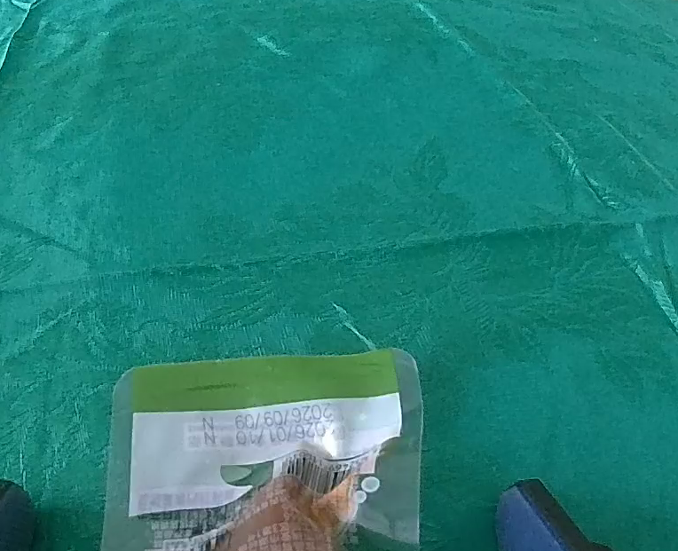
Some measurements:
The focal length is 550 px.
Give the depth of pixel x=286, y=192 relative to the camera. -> Around 16.8 centimetres
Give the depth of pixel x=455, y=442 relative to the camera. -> Around 11.8 centimetres
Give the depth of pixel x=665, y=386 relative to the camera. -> Around 13.8 centimetres
